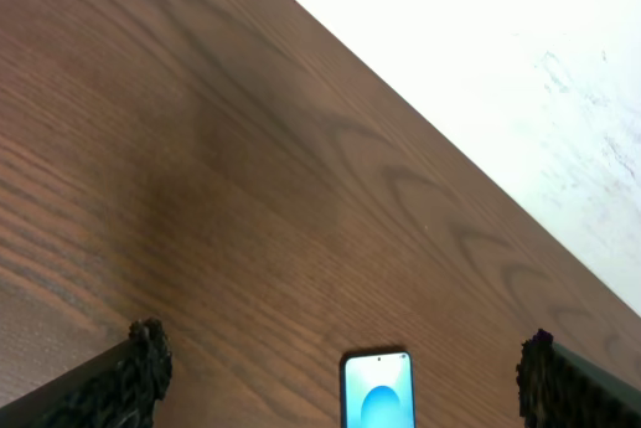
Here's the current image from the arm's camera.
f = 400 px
* **the phone @ (378,408) left or right of hand:** right
* **the phone @ (378,408) offset above or below gripper aim (wrist camera):** down by 0.233 m
* **the phone @ (378,408) distance from viewpoint:** 0.352 m
